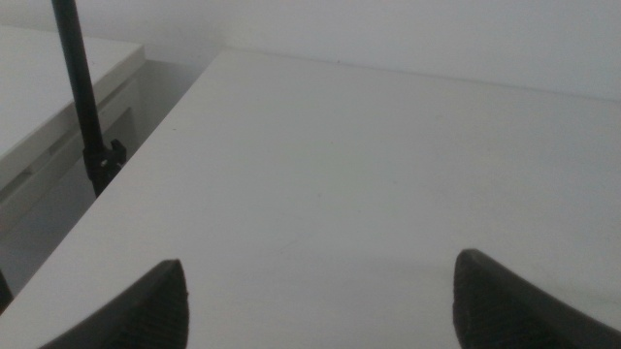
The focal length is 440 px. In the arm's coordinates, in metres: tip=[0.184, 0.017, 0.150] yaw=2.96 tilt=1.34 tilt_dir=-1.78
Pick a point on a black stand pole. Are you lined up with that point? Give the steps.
Black stand pole: at (86, 107)
Spot straight below the gripper: below the picture
Error right in the picture ≈ -0.205 m
Error up in the picture ≈ 0.307 m
Picture right, in the arm's axes = (cos(yaw), sin(yaw)) = (cos(2.96), sin(2.96)) = (-0.984, 0.181)
Picture up, in the arm's axes = (-sin(yaw), cos(yaw)) = (-0.181, -0.984)
Move = error right · picture right + error up · picture up = -0.205 · (-0.984, 0.181) + 0.307 · (-0.181, -0.984) = (0.146, -0.339) m
New position = tip + move = (0.184, 0.017) + (0.146, -0.339) = (0.330, -0.322) m
Length of the move = √(0.146² + (-0.339)²) = 0.369 m
Lined up (within 0.02 m)? 0.369 ≥ 0.02, so no
